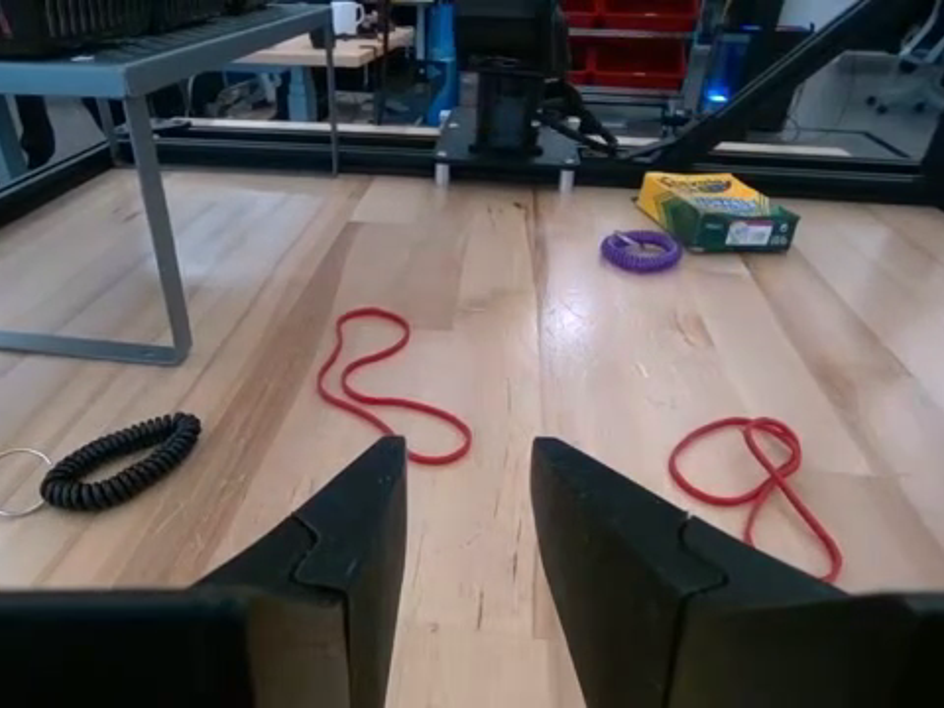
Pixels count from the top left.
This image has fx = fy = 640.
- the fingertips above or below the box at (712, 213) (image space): below
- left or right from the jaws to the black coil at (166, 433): left
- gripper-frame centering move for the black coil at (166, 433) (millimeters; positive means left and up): [113, -63]
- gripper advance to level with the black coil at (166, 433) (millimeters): 139
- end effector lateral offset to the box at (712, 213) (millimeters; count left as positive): -190
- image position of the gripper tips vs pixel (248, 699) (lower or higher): higher
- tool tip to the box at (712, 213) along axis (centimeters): 34
